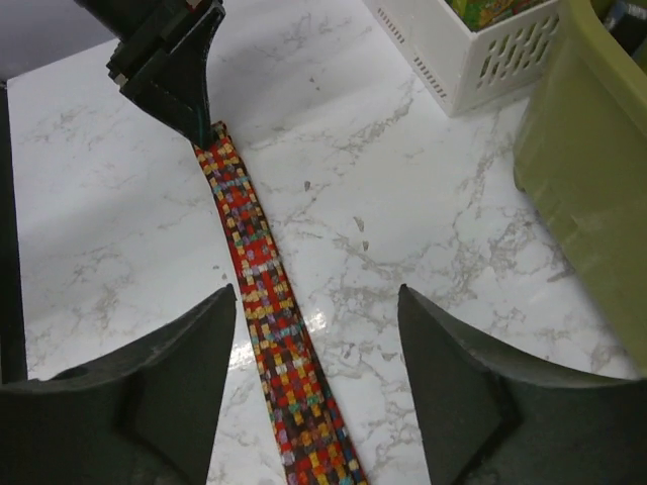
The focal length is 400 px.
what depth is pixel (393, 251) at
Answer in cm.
The camera is 33.2 cm from pixel (393, 251).
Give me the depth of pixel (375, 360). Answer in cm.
About 30.2 cm.
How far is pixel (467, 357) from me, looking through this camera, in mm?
Estimated at 83 mm.
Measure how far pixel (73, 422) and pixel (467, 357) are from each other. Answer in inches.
That's roughly 2.8 in.
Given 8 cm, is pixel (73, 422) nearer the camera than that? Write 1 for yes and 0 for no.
1
